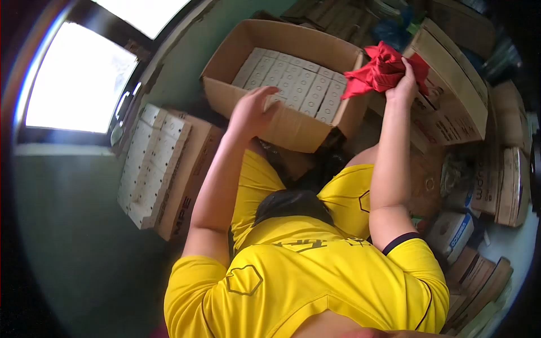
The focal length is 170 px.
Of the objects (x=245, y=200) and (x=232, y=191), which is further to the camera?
(x=245, y=200)

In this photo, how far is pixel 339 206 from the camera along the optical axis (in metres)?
0.429

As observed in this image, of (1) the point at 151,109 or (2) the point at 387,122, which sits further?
(1) the point at 151,109

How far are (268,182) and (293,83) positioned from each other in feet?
1.359

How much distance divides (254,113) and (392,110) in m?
0.308

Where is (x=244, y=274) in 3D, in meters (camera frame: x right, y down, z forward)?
(-0.050, 0.141, 0.208)

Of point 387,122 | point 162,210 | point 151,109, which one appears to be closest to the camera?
point 387,122

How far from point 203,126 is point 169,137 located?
128 mm

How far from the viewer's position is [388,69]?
0.876 feet

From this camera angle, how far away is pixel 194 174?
1.728 feet

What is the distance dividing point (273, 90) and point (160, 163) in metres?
0.457

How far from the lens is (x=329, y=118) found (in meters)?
0.614

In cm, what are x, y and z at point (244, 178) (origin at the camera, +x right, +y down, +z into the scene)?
(-10.4, 1.3, 50.7)

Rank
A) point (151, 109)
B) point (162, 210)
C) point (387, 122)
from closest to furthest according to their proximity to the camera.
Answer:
point (387, 122) → point (151, 109) → point (162, 210)

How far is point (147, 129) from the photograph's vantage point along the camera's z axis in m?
0.454

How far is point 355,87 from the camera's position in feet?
1.353

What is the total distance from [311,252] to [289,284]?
0.249 ft

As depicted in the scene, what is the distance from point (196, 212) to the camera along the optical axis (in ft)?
1.143

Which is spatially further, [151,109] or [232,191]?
[151,109]

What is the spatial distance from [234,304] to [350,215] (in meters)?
0.339

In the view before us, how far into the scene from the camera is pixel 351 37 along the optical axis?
2.220ft

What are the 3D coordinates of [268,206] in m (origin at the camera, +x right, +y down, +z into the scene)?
(-0.032, 0.091, 0.470)

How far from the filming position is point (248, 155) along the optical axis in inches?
20.54
